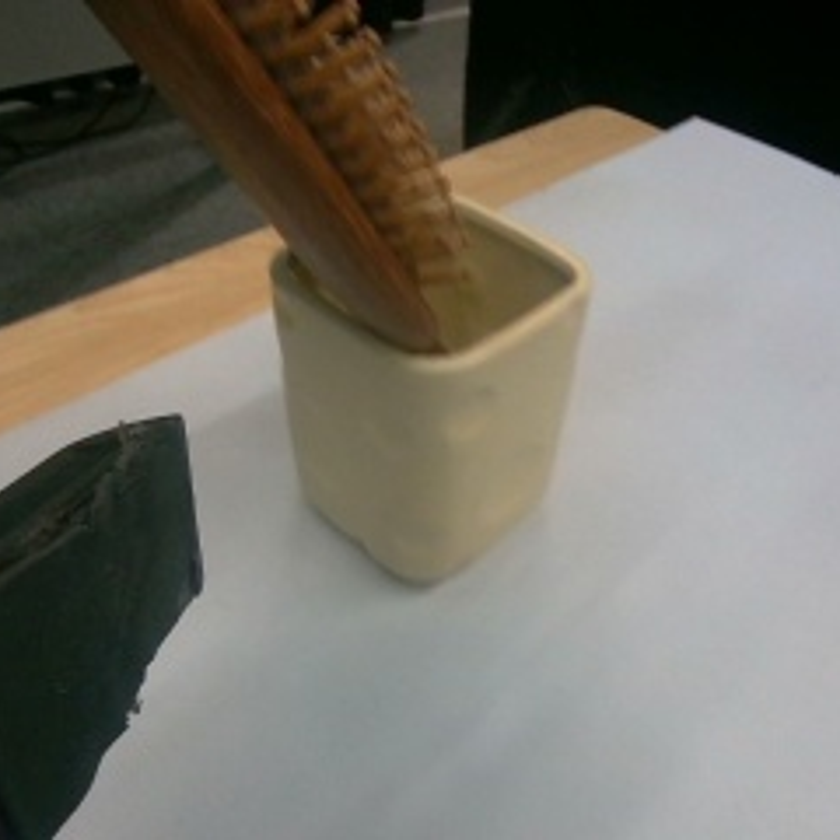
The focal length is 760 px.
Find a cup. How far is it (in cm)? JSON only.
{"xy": [435, 421], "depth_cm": 21.8}
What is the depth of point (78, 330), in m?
0.40
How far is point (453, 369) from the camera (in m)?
0.21
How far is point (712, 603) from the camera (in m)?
0.29
